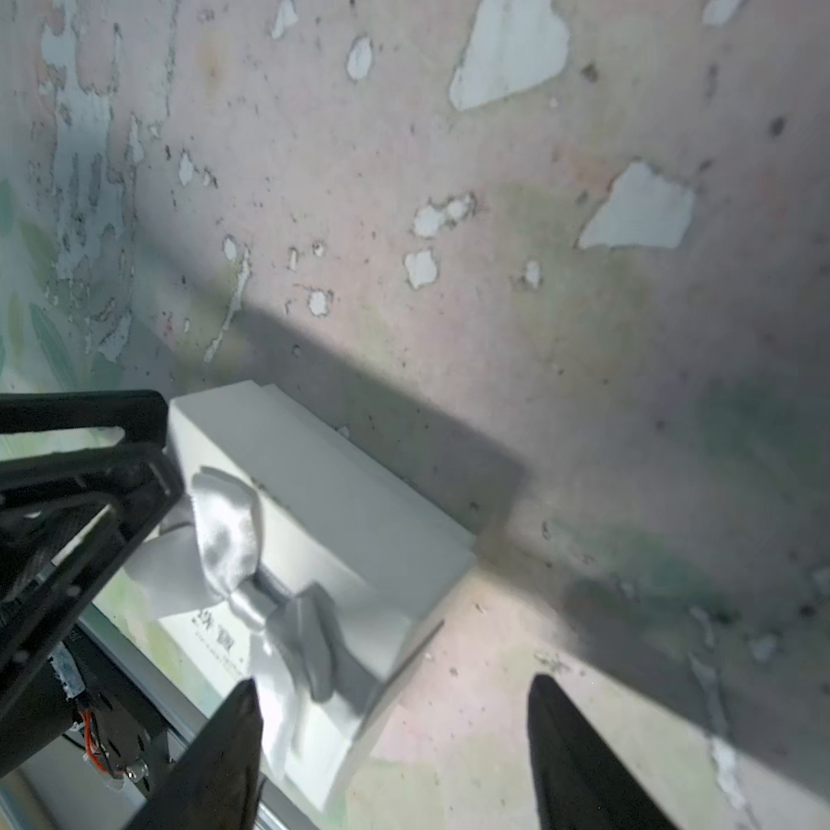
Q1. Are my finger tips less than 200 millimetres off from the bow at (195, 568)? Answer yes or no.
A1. Yes

